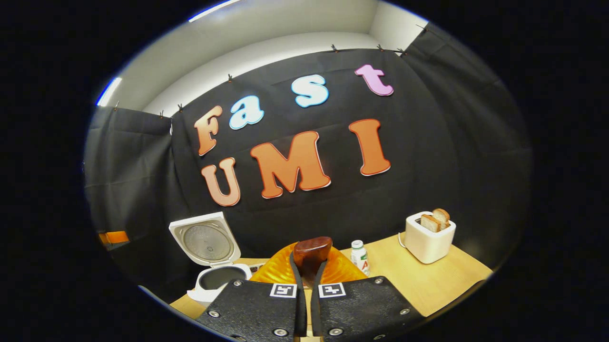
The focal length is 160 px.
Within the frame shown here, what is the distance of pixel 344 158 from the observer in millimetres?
703

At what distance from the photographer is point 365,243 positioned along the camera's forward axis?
70.3 centimetres

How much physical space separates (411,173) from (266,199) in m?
0.783

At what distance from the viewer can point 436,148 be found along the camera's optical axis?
62.0 cm

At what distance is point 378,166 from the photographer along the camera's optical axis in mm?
682

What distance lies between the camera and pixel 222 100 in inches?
31.09

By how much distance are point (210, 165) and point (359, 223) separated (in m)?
0.948

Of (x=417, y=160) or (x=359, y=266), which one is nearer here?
(x=359, y=266)

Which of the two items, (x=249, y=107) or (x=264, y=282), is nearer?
(x=264, y=282)

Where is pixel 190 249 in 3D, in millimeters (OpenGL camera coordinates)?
(-423, -311, -358)

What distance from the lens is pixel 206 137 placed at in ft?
2.665

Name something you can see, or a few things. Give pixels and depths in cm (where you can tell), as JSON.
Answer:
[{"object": "light wooden tabletop", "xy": [428, 285]}, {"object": "white boxy toaster", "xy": [429, 243]}, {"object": "green cap", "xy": [357, 244], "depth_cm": 39.9}]

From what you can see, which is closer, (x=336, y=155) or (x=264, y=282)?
(x=264, y=282)

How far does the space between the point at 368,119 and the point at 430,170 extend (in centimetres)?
47.4

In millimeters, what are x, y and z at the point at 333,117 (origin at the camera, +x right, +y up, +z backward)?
(132, 319, -699)

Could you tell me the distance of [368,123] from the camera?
676 mm

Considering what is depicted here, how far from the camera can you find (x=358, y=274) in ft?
0.256

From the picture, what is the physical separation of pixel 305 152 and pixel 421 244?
663mm
